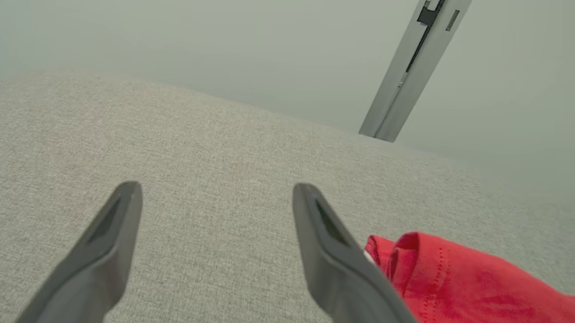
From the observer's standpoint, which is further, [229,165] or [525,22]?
[525,22]

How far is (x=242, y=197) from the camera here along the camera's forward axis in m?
0.298

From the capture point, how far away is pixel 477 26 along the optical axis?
2.352ft

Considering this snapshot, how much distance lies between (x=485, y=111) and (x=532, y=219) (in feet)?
1.400

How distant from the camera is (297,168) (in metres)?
0.359

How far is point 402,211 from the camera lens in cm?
34.9

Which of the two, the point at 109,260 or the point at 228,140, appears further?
the point at 228,140

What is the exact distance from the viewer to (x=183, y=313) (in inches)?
7.99

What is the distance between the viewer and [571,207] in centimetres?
48.5

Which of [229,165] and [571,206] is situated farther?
[571,206]

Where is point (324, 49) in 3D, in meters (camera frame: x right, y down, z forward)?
(0.064, -0.206, 0.732)

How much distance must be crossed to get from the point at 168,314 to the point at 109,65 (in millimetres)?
684

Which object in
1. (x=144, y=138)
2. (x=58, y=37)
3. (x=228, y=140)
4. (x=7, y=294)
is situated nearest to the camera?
(x=7, y=294)

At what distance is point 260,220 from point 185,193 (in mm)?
61

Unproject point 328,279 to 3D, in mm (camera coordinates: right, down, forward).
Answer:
(8, 24, 81)

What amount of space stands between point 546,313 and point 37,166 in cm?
34.1

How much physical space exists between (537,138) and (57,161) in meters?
0.848

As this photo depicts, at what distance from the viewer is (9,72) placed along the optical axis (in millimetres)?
744

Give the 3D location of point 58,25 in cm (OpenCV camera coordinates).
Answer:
(-46.1, -28.2, 69.9)

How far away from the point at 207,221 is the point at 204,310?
7.1 cm

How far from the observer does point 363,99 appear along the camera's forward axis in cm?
78.2

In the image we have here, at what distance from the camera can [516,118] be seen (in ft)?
2.628

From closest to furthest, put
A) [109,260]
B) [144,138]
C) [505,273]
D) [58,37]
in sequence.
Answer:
[109,260] < [505,273] < [144,138] < [58,37]
